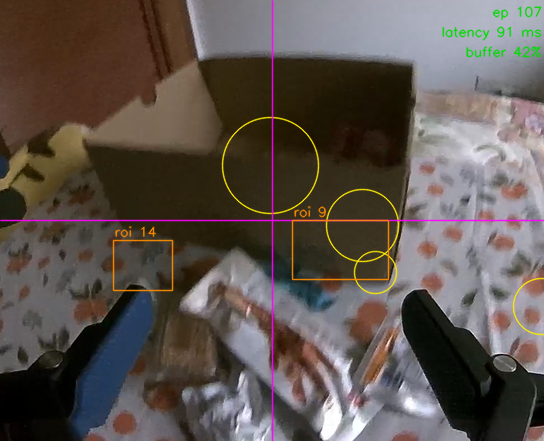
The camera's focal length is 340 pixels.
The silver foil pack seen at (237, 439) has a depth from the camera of 19.4cm.
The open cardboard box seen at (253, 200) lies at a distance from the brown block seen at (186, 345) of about 12.7cm.
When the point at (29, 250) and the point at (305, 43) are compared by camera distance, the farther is the point at (305, 43).
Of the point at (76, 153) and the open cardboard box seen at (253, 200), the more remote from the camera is the point at (76, 153).
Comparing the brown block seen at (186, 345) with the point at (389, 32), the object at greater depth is the point at (389, 32).
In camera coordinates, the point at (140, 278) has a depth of 33.2cm.
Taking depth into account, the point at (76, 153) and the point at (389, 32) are 173.0cm apart.
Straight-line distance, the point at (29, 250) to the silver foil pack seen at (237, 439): 36.8cm.
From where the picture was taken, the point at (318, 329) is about 25.0cm away.
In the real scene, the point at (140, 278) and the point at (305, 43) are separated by 194.2cm, point to point.
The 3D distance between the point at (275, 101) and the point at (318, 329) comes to 32.6cm.
